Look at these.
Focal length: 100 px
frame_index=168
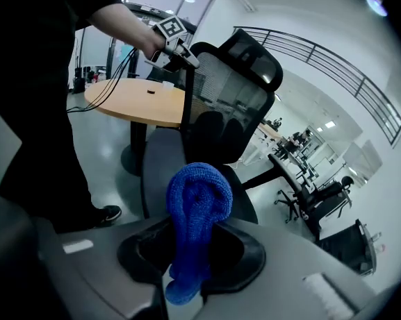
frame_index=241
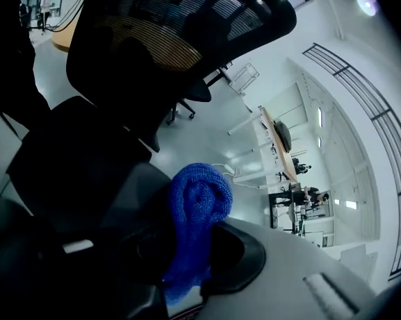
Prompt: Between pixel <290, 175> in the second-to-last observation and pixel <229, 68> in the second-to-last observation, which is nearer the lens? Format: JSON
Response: {"answer": "pixel <229, 68> in the second-to-last observation"}

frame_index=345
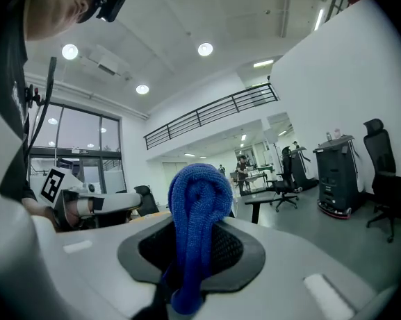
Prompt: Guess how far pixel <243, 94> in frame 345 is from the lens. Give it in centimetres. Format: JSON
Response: {"answer_cm": 348.4}

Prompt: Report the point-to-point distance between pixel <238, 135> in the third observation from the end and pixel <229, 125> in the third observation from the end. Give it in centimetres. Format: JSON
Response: {"answer_cm": 8.4}

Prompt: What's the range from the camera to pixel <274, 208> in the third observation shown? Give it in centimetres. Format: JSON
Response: {"answer_cm": 191.2}

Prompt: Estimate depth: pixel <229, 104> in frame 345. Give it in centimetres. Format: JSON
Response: {"answer_cm": 363.3}

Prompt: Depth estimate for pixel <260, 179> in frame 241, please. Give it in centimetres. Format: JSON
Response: {"answer_cm": 219.1}

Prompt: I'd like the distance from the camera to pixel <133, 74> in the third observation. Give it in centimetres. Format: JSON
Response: {"answer_cm": 300.3}

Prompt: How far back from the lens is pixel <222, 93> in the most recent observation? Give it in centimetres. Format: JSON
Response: {"answer_cm": 374.3}

